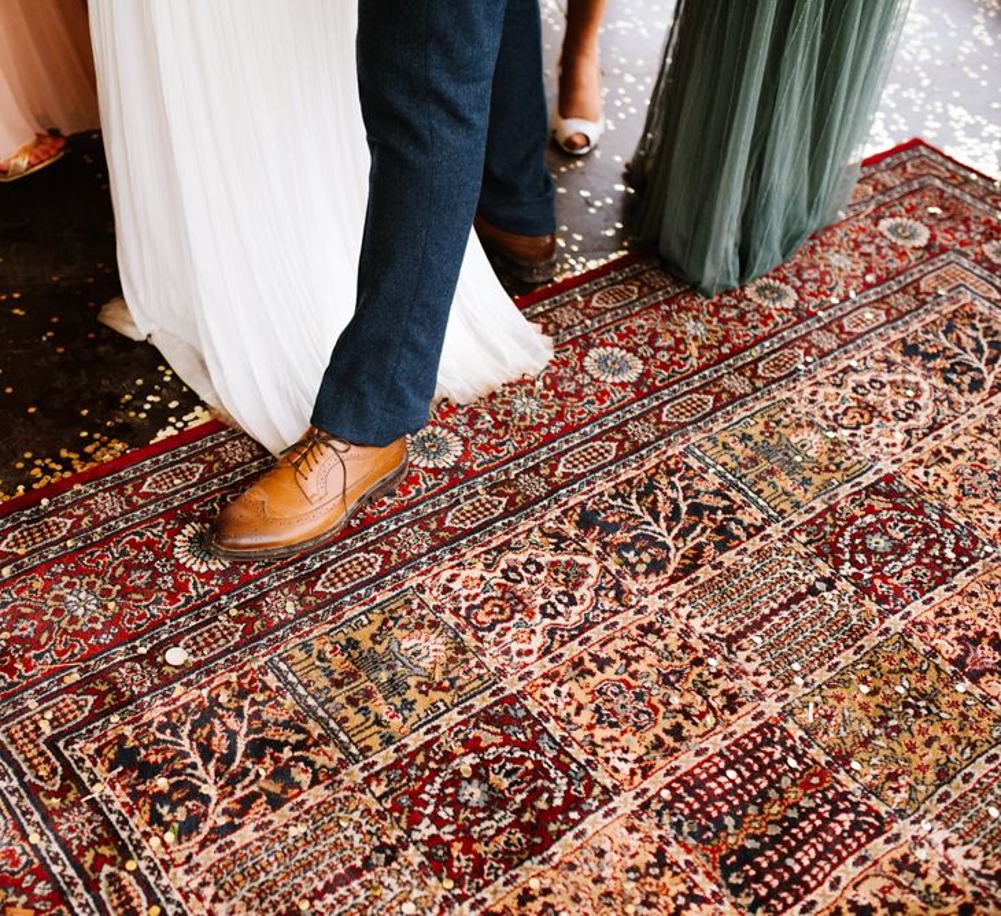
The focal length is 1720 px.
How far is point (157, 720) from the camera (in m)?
1.926
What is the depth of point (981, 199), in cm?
283.7
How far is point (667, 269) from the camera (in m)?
2.621
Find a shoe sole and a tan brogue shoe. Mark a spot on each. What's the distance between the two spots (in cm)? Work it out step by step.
Shoe sole: pixel (327, 535), depth ≈ 211.1 cm
Tan brogue shoe: pixel (306, 497), depth ≈ 208.5 cm
Gap across the image ≈ 5.3 cm
Depth gap = 211.1 - 208.5 = 2.6 cm
Total distance = √(gap across the image² + depth gap²) = √(5.3² + 2.6²) = 5.9 cm
